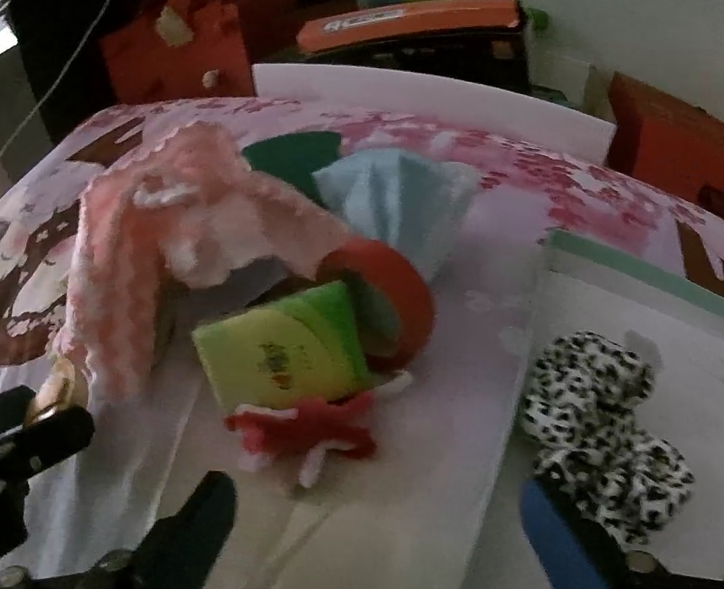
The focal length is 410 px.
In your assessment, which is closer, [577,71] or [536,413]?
[536,413]

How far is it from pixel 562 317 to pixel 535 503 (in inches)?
5.59

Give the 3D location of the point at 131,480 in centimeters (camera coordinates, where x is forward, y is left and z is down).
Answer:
(15.2, 10.6, 7.9)

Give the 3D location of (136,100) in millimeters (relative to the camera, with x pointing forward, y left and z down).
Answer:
(535, 352, -322)

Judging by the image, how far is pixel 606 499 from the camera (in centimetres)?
11.7

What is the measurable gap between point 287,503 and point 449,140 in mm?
319

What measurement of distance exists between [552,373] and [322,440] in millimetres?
97

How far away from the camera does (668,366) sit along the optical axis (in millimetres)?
184

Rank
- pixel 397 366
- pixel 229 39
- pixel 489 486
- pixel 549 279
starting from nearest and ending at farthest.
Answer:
pixel 489 486 < pixel 397 366 < pixel 549 279 < pixel 229 39

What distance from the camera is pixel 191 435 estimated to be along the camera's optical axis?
168 millimetres

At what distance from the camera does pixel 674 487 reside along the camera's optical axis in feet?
0.35

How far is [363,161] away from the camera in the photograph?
0.604 feet

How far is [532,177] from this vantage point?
309 millimetres

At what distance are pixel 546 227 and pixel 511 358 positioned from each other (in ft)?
0.39

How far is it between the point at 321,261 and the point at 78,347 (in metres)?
0.12

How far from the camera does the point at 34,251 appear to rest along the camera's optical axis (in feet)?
0.88

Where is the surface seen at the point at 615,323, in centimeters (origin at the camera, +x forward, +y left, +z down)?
(20.4, -14.4, 1.2)

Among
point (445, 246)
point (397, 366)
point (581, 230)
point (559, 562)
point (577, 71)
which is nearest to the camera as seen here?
point (559, 562)

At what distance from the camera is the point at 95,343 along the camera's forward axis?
0.492 feet

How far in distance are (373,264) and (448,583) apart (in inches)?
5.09

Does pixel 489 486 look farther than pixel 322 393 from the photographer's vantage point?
No

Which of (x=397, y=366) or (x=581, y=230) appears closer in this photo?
(x=397, y=366)

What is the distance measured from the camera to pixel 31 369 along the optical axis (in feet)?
0.64
